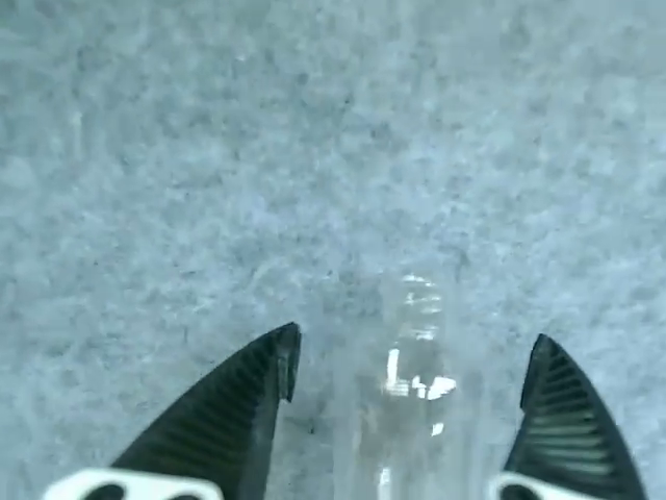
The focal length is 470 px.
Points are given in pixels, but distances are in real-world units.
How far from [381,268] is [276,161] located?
43mm

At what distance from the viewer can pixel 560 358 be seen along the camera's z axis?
10.9 cm

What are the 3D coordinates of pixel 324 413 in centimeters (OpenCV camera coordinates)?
(-0.7, 5.2, 15.2)

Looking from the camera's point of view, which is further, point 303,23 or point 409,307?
point 409,307

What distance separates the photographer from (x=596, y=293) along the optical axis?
0.460 feet

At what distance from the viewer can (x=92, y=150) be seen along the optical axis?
126 millimetres

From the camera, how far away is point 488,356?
0.146 metres

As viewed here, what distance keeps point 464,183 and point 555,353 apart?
49 mm

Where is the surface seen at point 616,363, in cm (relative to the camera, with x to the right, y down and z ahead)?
(8.5, 3.5, 14.8)

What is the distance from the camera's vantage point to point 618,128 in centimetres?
12.6

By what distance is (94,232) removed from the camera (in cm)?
13.3

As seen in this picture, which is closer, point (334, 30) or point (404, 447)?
point (334, 30)

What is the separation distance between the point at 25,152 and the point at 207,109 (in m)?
0.051

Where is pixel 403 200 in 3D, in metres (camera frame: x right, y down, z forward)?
(0.016, -0.014, 0.131)

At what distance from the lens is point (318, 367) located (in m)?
0.147

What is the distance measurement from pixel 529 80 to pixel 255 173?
76 mm

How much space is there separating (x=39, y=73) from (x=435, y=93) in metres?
0.102

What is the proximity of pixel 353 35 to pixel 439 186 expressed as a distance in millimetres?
45

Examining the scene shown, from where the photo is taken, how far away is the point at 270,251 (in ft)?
0.444

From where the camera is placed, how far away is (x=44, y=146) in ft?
0.414

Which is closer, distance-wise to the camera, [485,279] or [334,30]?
[334,30]
